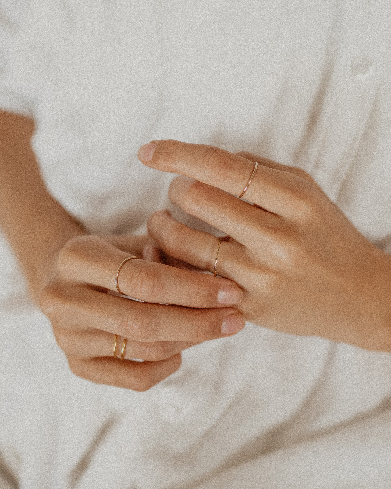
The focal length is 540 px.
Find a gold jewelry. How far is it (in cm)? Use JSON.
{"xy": [217, 255], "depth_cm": 25.8}
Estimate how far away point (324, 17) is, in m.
0.261
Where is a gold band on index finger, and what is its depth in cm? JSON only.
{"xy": [118, 272], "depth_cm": 24.7}
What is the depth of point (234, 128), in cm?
29.0
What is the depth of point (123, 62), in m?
0.280
